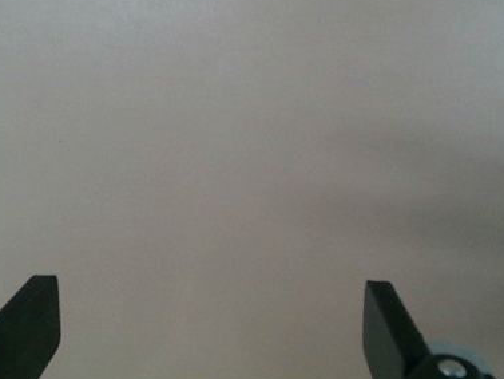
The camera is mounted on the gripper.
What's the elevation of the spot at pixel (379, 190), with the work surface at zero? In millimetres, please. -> 0 mm
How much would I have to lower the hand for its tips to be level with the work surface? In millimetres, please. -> 469 mm
